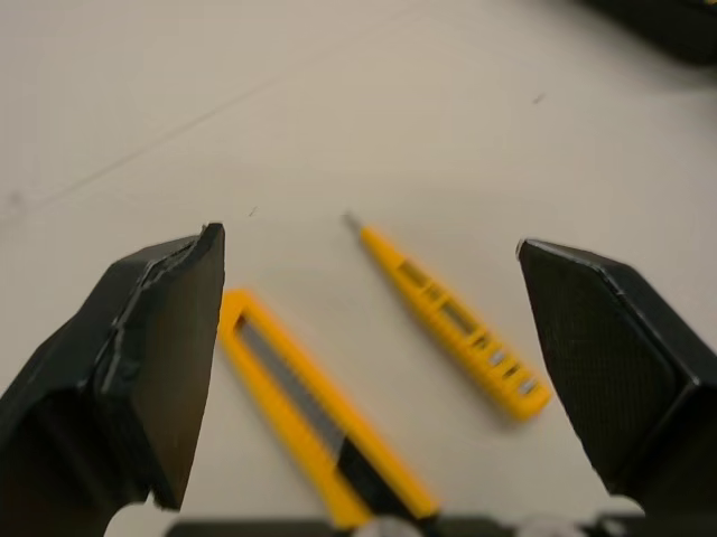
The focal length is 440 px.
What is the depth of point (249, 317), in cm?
22.2
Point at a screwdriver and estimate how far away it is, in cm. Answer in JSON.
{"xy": [489, 363], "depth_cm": 17.5}
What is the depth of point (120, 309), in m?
0.062
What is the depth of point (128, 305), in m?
0.062
